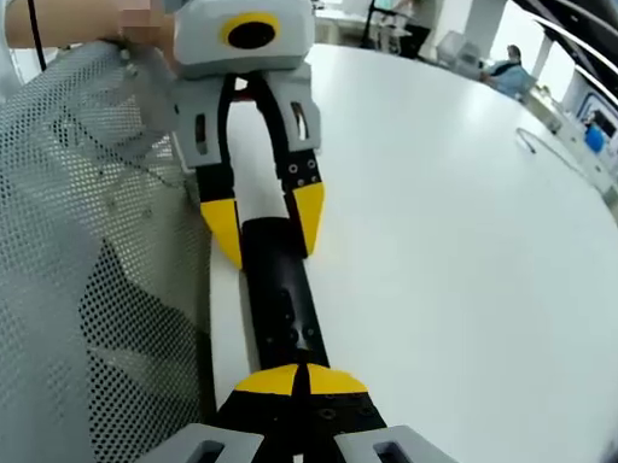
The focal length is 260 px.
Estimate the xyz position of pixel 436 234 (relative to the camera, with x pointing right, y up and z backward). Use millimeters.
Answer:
(112, -2, -205)

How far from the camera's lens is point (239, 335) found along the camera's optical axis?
0.455 ft

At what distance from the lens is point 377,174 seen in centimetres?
24.2

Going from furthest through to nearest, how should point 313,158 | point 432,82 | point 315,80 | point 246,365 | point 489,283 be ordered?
point 432,82
point 315,80
point 489,283
point 313,158
point 246,365

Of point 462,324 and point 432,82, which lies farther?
point 432,82

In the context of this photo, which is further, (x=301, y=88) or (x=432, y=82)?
(x=432, y=82)

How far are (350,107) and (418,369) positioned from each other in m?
0.32

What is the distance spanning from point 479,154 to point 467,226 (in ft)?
0.58

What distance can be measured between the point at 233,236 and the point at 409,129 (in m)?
0.28

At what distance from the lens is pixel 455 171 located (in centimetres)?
26.9

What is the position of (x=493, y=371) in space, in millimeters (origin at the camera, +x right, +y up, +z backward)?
(142, -104, -135)

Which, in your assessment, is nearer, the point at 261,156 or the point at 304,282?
the point at 304,282

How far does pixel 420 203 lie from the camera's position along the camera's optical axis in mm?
226

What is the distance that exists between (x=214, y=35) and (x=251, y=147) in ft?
0.53

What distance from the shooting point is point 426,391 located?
0.13m

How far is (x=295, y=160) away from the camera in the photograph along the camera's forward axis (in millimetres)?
151

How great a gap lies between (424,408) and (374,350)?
0.178 feet

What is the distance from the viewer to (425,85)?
0.47 meters

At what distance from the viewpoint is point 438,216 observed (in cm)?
21.9

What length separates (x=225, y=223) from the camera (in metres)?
0.15

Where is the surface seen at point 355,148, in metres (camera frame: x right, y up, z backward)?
(0.051, 0.089, -0.264)

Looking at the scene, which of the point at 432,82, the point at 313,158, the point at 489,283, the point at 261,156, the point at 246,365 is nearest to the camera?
the point at 246,365

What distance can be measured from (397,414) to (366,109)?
35.7 cm
